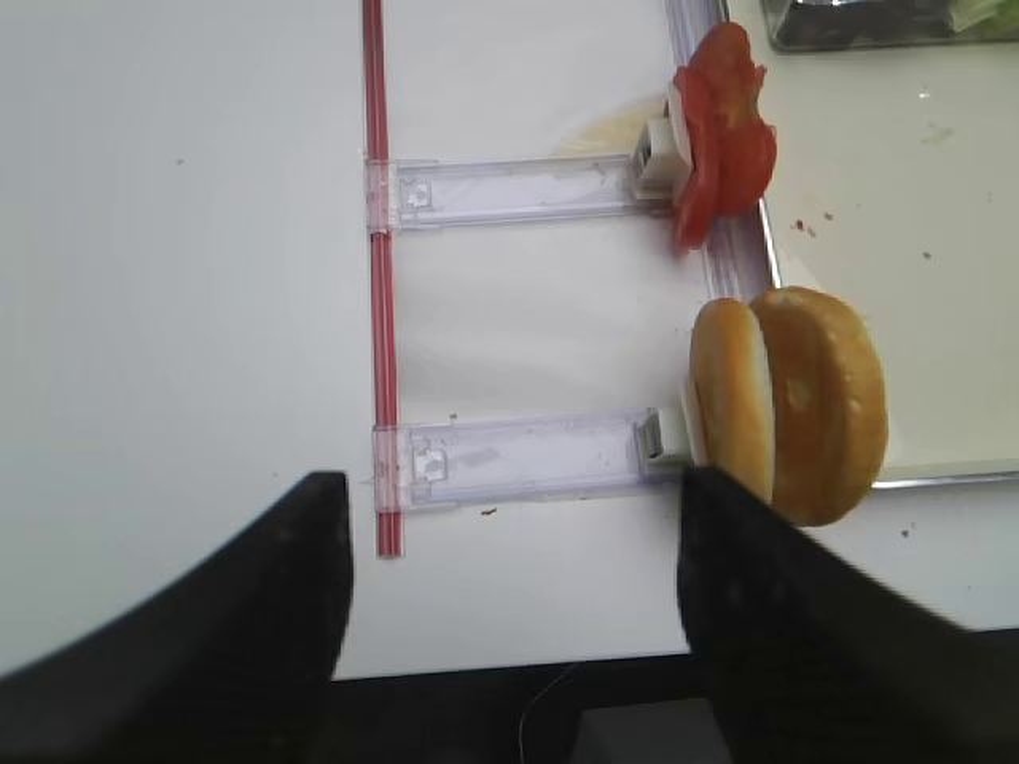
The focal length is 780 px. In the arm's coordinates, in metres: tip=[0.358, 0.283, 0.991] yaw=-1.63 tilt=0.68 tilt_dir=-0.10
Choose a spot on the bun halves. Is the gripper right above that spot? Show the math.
Bun halves: at (788, 406)
Spot straight below the gripper: (492, 564)
Offset right in the picture ≈ 0.114 m
Offset up in the picture ≈ 0.057 m
Picture right, in the arm's axes = (cos(yaw), sin(yaw)) = (cos(-1.63), sin(-1.63)) = (-0.059, -0.998)
Picture up, in the arm's axes = (-sin(yaw), cos(yaw)) = (0.998, -0.059)
Move = offset right × picture right + offset up × picture up = 0.114 × (-0.059, -0.998) + 0.057 × (0.998, -0.059) = (0.050, -0.117) m
Goal = tip + move = (0.358, 0.283) + (0.050, -0.117) = (0.408, 0.166) m
Length of the move = √(0.050² + (-0.117)²) = 0.127 m
Lined up (within 0.02 m)? 0.127 ≥ 0.02, so no
